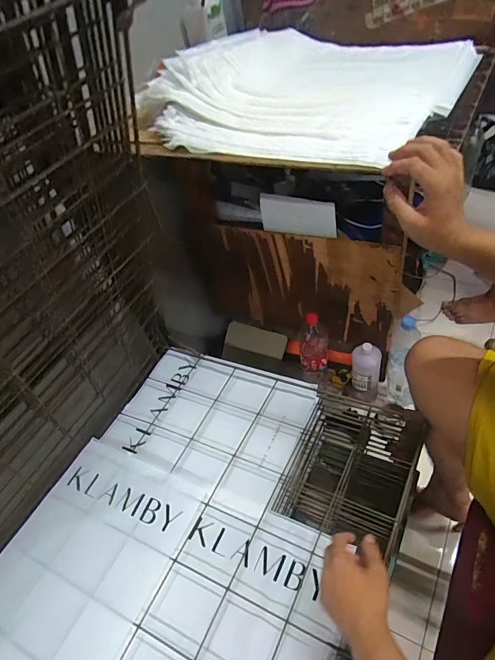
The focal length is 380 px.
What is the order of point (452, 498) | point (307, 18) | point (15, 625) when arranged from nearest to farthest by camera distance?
1. point (15, 625)
2. point (452, 498)
3. point (307, 18)

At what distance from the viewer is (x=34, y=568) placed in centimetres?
63.8

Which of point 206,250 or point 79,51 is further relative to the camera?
point 206,250

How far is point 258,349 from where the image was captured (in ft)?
3.961

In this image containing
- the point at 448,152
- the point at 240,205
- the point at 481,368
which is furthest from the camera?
the point at 240,205

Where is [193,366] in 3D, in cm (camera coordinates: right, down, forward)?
(-12.3, 9.4, 91.9)

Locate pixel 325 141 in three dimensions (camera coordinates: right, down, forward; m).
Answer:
(0.126, -0.283, 0.619)

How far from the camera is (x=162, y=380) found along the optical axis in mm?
906

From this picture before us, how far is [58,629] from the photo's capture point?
22.07 inches

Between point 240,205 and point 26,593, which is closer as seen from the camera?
point 26,593

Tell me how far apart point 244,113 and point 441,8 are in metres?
0.464

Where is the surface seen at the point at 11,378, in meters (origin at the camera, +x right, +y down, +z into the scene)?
(-0.370, 0.084, 0.645)

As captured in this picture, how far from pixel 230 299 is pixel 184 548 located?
29.05 inches

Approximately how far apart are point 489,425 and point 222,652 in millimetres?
507

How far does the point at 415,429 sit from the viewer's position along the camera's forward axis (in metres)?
0.690

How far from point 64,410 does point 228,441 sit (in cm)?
30.9

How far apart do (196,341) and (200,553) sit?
757 mm

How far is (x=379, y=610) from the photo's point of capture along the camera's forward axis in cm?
39.1

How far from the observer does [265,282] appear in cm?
110.3

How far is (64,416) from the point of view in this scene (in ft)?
2.390

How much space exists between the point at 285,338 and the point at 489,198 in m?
1.149

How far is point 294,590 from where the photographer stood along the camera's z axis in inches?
21.48

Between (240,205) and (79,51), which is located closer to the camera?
(79,51)
